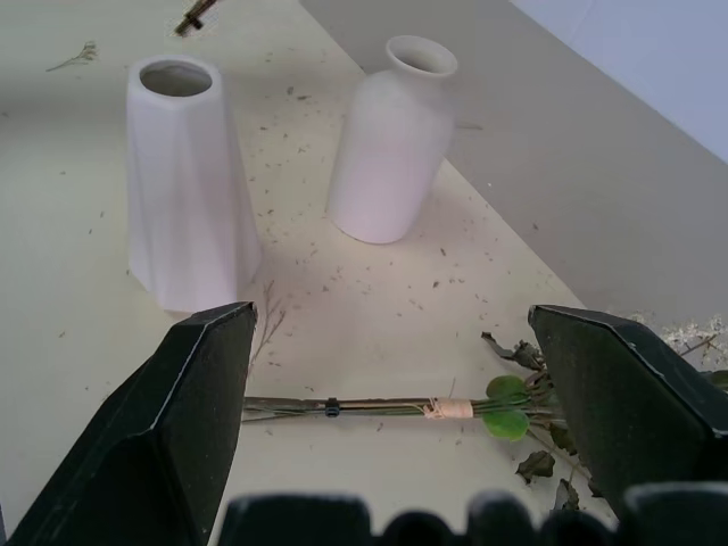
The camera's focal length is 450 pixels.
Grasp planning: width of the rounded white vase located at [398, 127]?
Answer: My estimate is 2.7 inches.
